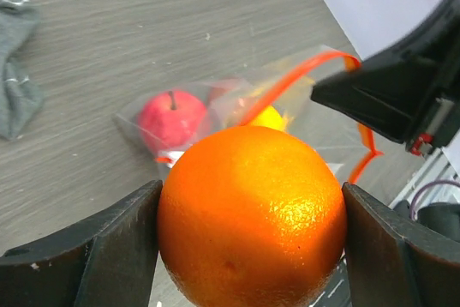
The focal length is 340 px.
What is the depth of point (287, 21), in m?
0.63
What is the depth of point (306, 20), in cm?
66.1
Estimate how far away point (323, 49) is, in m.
0.66
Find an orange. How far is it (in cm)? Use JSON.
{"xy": [253, 221], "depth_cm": 10.3}
